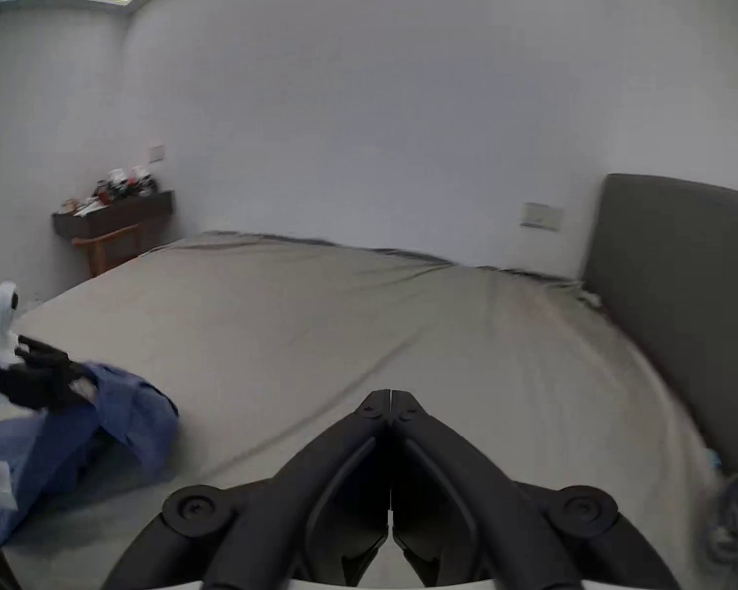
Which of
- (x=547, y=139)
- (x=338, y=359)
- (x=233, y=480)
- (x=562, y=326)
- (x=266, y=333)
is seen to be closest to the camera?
(x=233, y=480)

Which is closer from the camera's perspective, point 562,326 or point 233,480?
point 233,480

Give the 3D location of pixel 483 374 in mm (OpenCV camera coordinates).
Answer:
(237, 170, 542)

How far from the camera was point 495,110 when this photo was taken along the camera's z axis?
0.863 m

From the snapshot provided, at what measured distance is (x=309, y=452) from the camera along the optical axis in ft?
0.246

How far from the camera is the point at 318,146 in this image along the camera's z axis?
108.5cm

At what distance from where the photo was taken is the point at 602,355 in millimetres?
569

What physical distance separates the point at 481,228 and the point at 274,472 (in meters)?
1.096

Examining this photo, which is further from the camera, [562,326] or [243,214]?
[243,214]

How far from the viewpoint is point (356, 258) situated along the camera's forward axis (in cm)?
118.4

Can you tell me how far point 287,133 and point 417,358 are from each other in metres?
1.091

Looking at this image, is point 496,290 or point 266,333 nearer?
point 266,333

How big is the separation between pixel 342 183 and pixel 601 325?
114.0 cm

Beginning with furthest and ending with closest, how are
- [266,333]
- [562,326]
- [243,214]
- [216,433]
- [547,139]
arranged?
[243,214] → [547,139] → [562,326] → [266,333] → [216,433]

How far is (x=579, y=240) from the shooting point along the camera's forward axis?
3.228 ft

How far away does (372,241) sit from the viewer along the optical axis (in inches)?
47.90

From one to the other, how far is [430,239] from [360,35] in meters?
0.955

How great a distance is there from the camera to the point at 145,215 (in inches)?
50.34

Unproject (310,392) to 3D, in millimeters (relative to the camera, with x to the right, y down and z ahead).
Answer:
(-107, 177, 486)

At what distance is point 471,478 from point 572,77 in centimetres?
137.9

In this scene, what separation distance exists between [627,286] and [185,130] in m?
2.107

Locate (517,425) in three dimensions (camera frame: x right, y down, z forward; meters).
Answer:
(0.254, 0.234, 0.414)

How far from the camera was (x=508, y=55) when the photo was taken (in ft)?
2.428
